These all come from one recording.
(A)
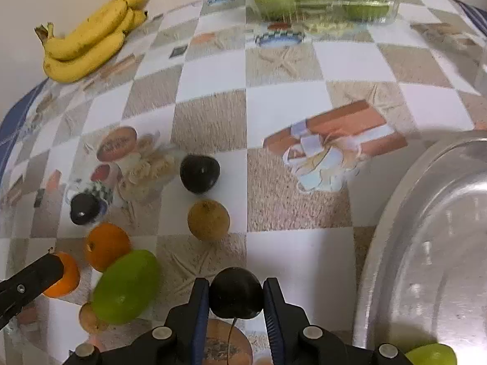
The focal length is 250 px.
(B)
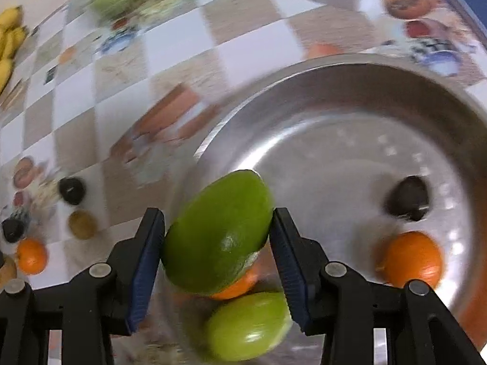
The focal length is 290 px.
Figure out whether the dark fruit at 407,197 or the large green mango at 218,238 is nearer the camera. the large green mango
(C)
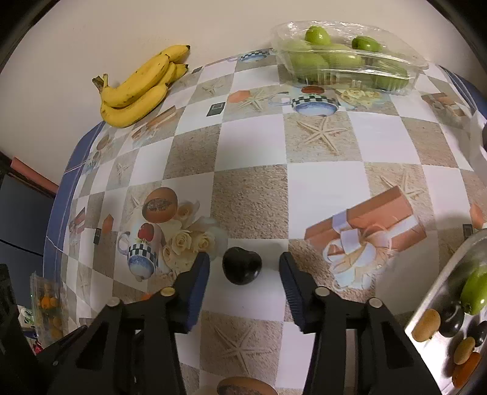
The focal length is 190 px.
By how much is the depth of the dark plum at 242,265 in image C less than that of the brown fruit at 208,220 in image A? 1.3 inches
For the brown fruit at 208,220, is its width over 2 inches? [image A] no
